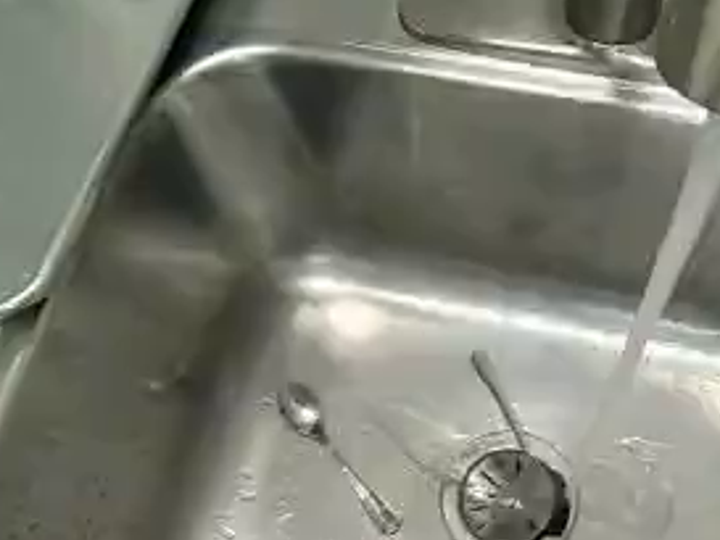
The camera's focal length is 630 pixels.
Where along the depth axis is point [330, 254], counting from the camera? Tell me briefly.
Point [330, 254] sits 22.4 in from the camera.
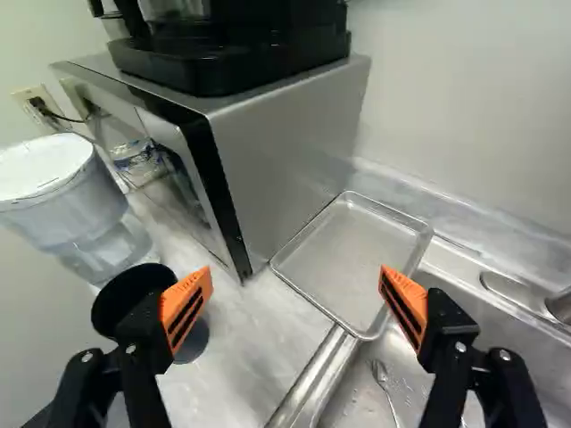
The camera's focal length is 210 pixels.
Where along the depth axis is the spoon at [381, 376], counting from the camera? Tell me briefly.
The spoon at [381, 376] sits 18.9 in from the camera.
